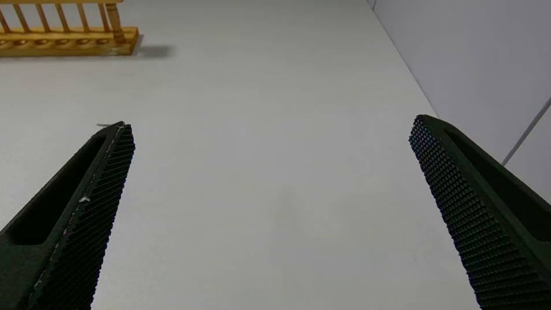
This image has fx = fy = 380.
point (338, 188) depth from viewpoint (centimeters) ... 37.5
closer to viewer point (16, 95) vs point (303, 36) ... point (16, 95)
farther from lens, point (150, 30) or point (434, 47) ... point (150, 30)
